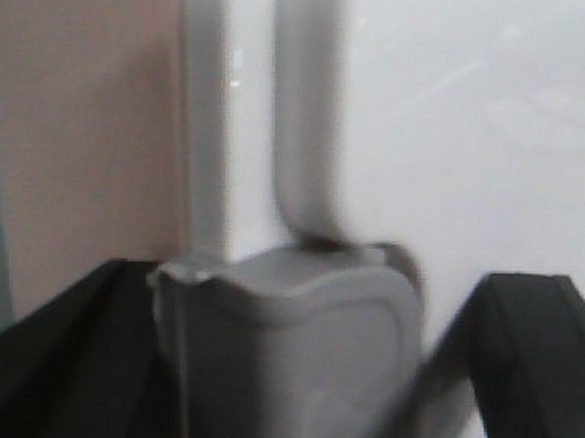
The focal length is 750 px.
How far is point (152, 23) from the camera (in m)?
0.088
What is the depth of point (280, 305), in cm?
8.3
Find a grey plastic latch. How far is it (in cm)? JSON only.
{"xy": [297, 343], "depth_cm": 8.7}
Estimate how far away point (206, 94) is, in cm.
8.6
